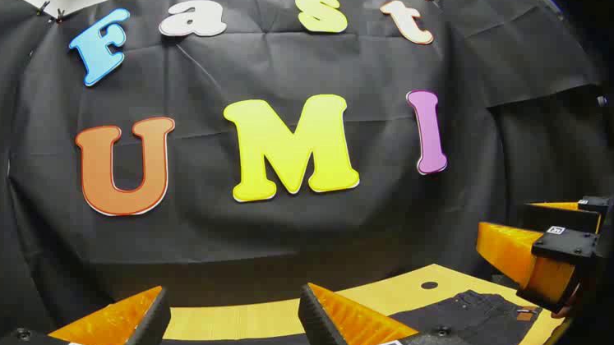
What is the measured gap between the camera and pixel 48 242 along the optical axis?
47.6 centimetres

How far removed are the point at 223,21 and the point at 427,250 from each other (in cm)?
118.5

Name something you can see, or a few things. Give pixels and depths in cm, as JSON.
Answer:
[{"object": "table", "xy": [241, 320], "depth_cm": 55.0}]

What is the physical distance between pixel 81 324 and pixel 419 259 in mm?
1003

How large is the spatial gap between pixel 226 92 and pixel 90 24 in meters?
0.704

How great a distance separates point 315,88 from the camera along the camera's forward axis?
2.603 ft

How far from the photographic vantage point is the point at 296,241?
0.716 metres

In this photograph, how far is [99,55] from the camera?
61.6 cm

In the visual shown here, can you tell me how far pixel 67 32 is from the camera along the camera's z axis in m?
0.567

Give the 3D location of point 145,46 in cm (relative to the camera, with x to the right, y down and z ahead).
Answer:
(-50.7, -50.3, 66.8)

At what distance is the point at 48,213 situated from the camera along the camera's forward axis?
0.486 meters

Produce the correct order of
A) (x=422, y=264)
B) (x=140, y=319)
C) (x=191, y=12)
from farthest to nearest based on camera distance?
(x=422, y=264)
(x=191, y=12)
(x=140, y=319)

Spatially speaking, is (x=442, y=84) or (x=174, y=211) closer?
(x=174, y=211)

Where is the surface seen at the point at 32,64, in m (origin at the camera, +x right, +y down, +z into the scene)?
(-0.945, -0.496, 0.474)

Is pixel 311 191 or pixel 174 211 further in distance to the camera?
pixel 311 191

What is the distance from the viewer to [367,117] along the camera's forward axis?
838mm

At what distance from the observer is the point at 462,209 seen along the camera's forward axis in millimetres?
954

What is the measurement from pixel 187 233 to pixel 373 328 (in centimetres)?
64.7
